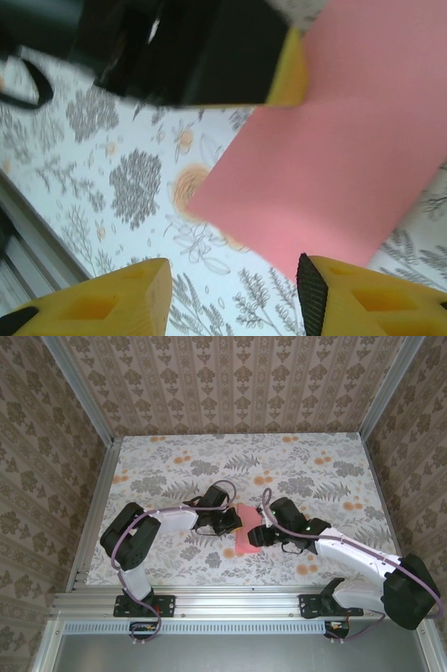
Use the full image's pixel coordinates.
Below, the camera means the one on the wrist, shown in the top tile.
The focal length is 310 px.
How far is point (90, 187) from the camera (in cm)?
27.5
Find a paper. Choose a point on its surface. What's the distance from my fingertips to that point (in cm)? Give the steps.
Where the fingertips would meet: at (236, 270), depth ≈ 9.3 cm
Paper: at (349, 153), depth ≈ 17.1 cm
Ahead = object depth - fingertip depth = 17.1 - 9.3 = 7.8 cm
Right of the fingertips ≈ 6.4 cm
Down from the fingertips ≈ -3.5 cm
Straight-line distance = √(ahead² + right² + down²) = √(7.8² + 6.4² + (-3.5)²) = 10.7 cm
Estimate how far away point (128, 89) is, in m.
0.116
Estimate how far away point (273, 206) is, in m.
0.184
